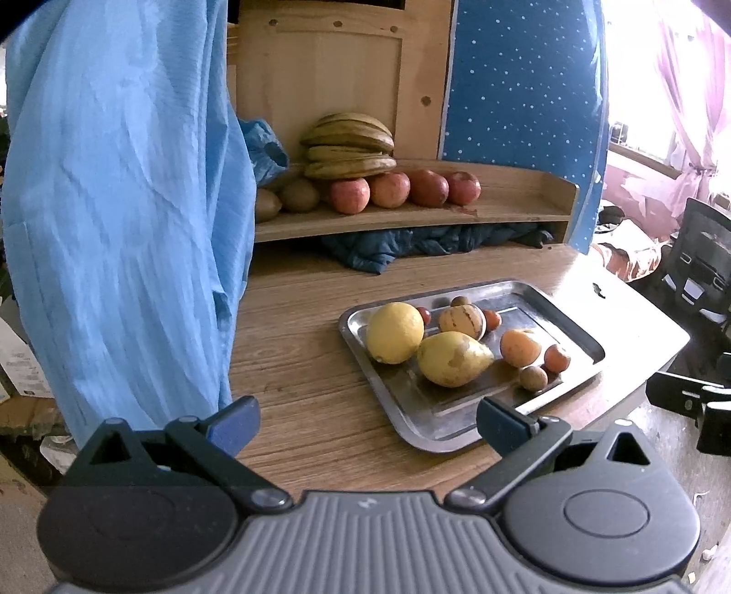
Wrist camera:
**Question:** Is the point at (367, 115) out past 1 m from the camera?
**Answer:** No

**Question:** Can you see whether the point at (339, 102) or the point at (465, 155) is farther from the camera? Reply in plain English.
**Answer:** That's the point at (465, 155).

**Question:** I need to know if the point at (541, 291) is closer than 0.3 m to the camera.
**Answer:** No

